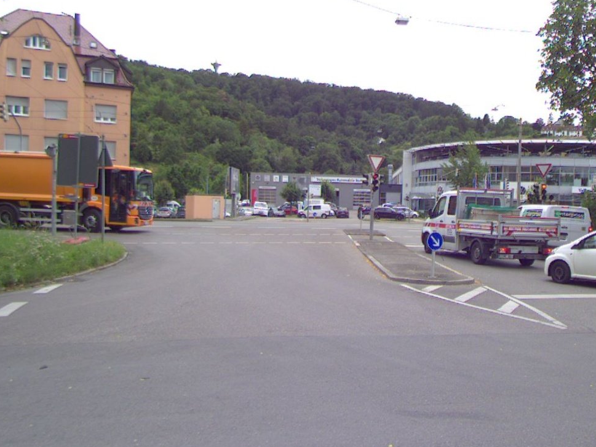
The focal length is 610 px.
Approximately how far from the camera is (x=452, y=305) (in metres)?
9.34

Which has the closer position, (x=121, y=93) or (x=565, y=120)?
(x=565, y=120)

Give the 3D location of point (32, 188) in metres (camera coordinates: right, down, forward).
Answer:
(-11.35, -1.46, 27.58)

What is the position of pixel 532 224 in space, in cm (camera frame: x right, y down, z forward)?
(701, 3, 1739)

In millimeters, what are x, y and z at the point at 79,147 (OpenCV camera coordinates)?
(-6863, -2325, 20154)

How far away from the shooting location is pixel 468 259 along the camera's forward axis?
59.1 ft

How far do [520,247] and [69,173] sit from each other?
1425cm

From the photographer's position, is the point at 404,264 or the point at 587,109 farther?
the point at 587,109

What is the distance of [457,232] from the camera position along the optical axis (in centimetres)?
1996

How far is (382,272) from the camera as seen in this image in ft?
46.1

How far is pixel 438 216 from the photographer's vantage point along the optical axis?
68.6ft

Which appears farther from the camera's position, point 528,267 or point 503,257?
point 503,257

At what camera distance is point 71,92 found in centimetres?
5625

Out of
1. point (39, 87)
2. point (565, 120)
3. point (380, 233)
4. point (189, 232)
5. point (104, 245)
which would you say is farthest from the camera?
point (39, 87)

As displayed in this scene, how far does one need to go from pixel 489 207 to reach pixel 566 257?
5478 millimetres

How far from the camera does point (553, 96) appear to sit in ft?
125

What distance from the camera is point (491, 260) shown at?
59.2 feet

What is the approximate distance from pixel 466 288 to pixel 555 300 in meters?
1.81

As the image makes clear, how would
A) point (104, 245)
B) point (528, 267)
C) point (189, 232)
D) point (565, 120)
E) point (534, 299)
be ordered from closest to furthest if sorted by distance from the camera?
point (534, 299)
point (528, 267)
point (104, 245)
point (189, 232)
point (565, 120)

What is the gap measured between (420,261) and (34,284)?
9020 mm

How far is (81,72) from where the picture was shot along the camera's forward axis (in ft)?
187

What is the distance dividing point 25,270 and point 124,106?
1858 inches

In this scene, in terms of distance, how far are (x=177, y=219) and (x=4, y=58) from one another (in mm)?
31458
